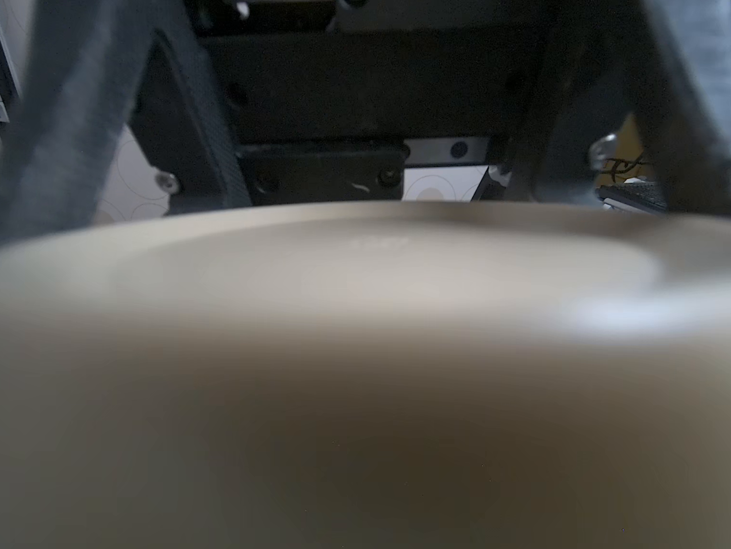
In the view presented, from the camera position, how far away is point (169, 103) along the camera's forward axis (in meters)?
0.075

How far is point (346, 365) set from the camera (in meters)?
0.037

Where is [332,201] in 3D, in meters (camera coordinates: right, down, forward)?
(-0.011, -0.022, 0.106)

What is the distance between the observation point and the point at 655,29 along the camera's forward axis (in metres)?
0.048

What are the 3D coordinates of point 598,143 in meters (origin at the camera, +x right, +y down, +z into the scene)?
(0.059, -0.031, 0.079)

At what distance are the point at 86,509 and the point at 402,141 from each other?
9.7 centimetres

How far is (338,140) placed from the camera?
0.317ft

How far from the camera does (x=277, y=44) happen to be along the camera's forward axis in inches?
3.14

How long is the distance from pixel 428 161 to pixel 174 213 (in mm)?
77

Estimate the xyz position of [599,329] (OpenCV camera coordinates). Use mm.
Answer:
(27, 6, 37)

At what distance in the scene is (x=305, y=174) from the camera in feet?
0.324

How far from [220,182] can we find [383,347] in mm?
71

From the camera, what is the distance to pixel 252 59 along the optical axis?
0.267 ft

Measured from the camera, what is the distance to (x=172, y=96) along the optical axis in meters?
0.074

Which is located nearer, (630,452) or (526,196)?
(630,452)

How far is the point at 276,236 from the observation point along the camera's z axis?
0.215 feet

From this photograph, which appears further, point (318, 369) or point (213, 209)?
point (213, 209)

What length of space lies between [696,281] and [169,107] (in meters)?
0.101

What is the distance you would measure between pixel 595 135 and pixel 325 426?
0.089 m

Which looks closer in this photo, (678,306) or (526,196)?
(678,306)

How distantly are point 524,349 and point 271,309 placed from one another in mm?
31
